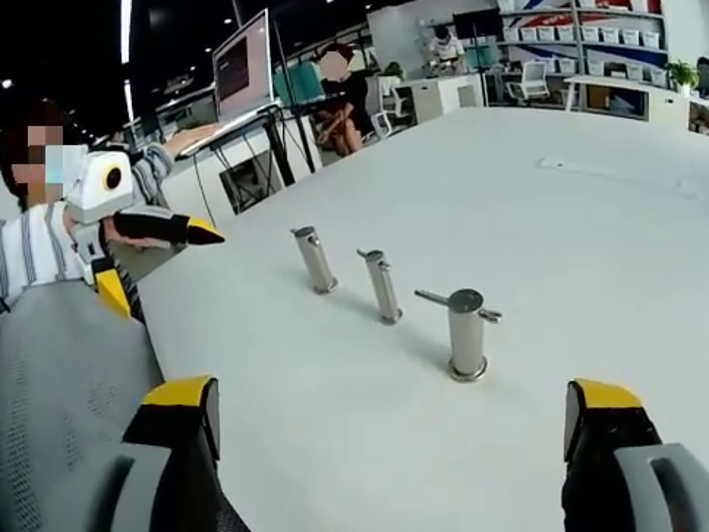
Input: State how much farther from the camera point (514,116) is than point (538,437). In metres, please. Reply in plain English.
Output: About 0.623 m further away.
Input: State how much farther from the camera point (500,75) is than point (406,443). In metres, please. Reply in plain English.
Output: About 3.681 m further away.
Input: State how much farther from the camera point (618,93) is than point (558,170). In metres, please. Reply in plain English.
Output: About 2.319 m further away.
Input: How far is point (500,75) to point (618,93) in metres? Reply in plain English.
Output: ~1.971 m
Input: Distance from point (514,116) to point (538,437) in metres? Reply in plain English.
Output: approx 0.906 m
Input: What's the camera depth reading for point (388,25) in metres? Reply in plain English.
Output: Maybe 4.681 m.
